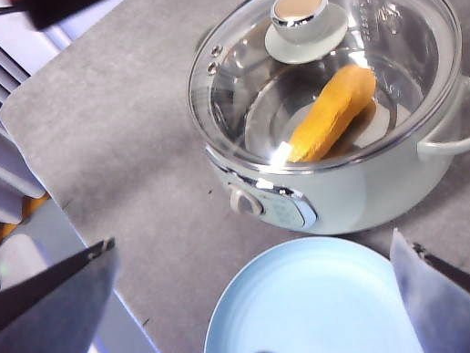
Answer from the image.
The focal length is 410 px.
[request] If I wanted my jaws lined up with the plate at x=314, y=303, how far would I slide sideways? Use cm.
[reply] For the plate at x=314, y=303: 1.2 centimetres right.
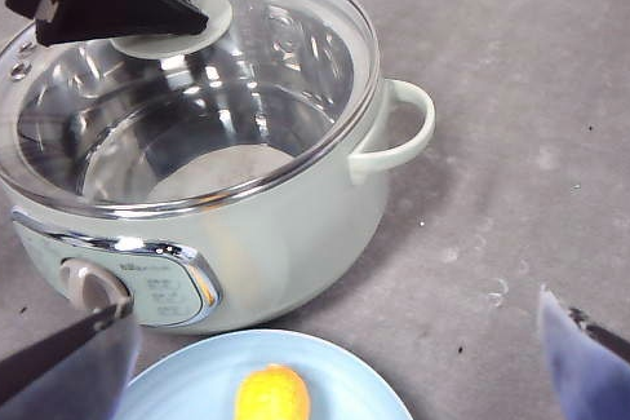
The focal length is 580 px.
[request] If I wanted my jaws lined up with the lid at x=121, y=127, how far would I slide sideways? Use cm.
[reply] For the lid at x=121, y=127: 16.5 centimetres left.
